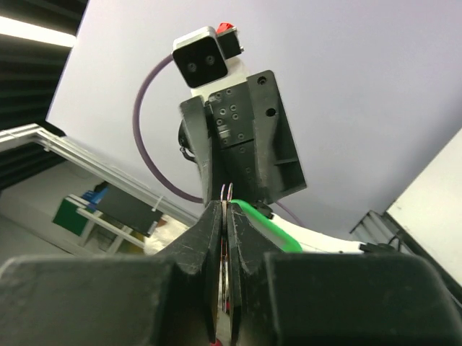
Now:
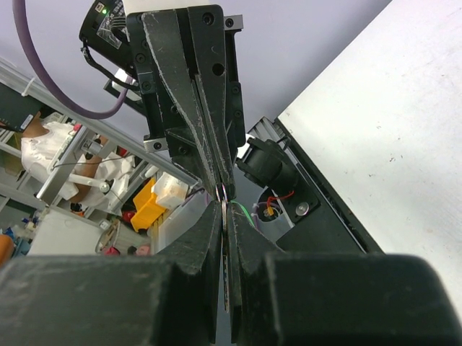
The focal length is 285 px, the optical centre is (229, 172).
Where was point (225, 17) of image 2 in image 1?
moved
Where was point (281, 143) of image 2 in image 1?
[395, 241]
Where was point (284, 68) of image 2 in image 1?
[386, 161]
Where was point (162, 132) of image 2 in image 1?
moved
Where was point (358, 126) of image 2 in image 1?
out of view
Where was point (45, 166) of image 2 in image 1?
hidden
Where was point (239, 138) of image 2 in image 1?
moved
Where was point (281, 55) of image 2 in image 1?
[381, 149]
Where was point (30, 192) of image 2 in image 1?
hidden
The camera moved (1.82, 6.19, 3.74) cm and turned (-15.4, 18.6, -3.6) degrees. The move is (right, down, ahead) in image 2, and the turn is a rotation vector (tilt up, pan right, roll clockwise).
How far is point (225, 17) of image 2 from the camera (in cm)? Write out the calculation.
Match in image 1: it moved, so can't triangulate
Depth ≈ 19.3 cm
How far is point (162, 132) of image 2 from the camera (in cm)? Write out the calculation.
Match in image 1: it moved, so can't triangulate
Depth ≈ 22.0 cm
